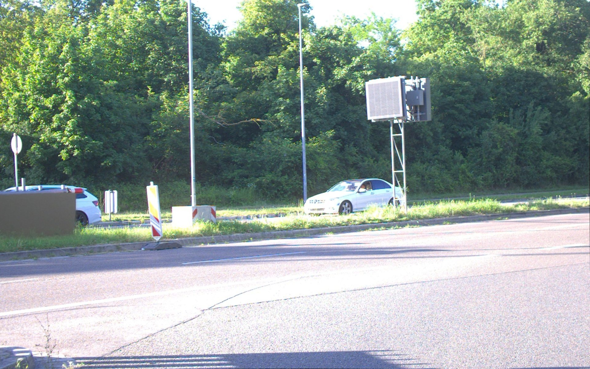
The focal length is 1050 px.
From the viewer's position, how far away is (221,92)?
58.8m

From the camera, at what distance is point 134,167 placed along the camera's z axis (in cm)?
5316

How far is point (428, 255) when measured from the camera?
61.5ft

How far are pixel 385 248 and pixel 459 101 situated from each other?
47997 millimetres

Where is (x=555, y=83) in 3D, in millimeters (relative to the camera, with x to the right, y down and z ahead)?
(17861, -6555, 71718)

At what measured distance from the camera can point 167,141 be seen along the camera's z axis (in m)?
58.9

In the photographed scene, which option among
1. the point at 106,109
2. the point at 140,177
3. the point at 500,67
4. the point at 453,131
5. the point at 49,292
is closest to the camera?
the point at 49,292

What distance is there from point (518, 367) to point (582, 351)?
3.10 ft

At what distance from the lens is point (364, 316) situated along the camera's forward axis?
35.5ft

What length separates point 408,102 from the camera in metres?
28.1

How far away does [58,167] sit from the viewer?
50.1m

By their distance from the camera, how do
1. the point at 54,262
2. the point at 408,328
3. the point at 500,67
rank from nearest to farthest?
the point at 408,328 < the point at 54,262 < the point at 500,67

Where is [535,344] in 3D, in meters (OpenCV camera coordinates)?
(2.10, 1.42, 9.15)

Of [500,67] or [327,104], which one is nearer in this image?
[327,104]

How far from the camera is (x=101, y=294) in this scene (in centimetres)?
1326

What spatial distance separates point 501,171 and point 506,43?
1301 cm

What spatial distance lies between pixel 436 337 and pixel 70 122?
40332mm

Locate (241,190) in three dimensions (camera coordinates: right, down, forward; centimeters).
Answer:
(-255, 47, 5227)

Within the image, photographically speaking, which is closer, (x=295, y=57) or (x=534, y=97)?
(x=295, y=57)

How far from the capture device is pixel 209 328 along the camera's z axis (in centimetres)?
1017

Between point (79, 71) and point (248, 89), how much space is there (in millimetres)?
15921

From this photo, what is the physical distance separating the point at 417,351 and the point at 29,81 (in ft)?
139

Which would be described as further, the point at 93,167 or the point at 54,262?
the point at 93,167
